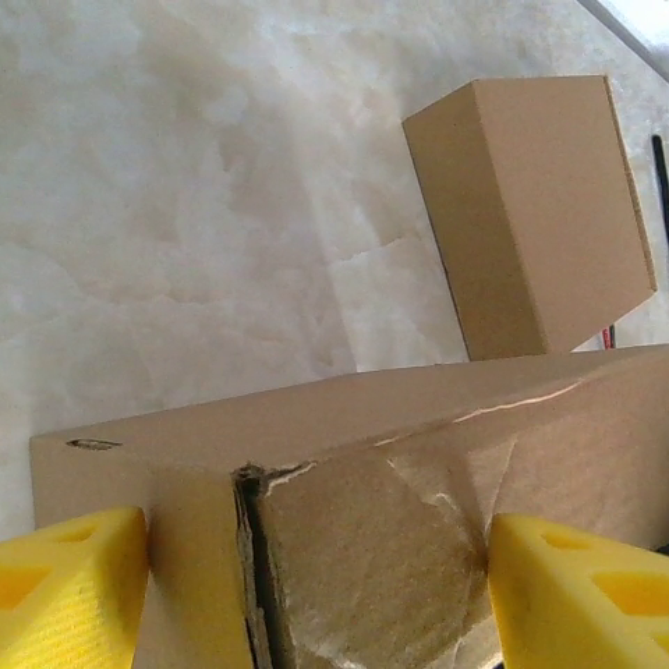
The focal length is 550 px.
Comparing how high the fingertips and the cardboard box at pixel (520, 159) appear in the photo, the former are lower.
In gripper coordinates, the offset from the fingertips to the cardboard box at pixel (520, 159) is 0.107m right, 0.030m up and 0.235m forward.
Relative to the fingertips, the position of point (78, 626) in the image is lower.
